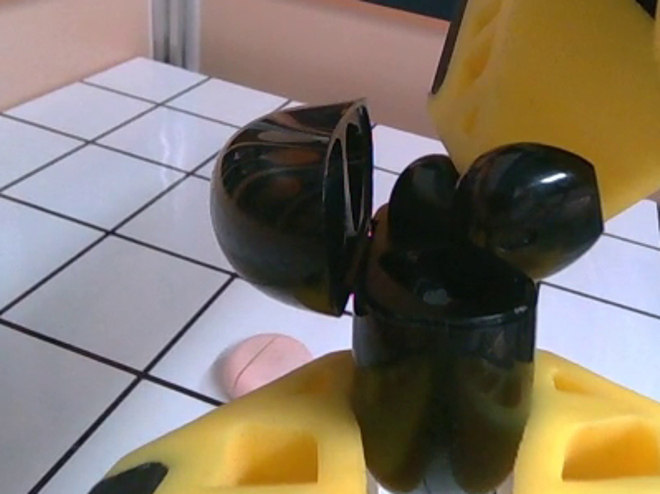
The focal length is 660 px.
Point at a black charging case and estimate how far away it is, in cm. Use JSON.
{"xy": [439, 367], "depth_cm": 6.9}
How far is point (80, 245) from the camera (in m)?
0.45
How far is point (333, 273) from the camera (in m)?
0.08
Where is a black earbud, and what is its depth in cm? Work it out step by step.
Pixel: (530, 197)
Edges: (470, 165), (595, 240)
Size in the image = √((595 − 470)² + (240 − 165)²) = 146 px
Real size ≈ 1.8 cm
Depth = focal length × real size ÷ size in the image = 660 × 1.8 ÷ 146 = 8.1 cm
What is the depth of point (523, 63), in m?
0.10
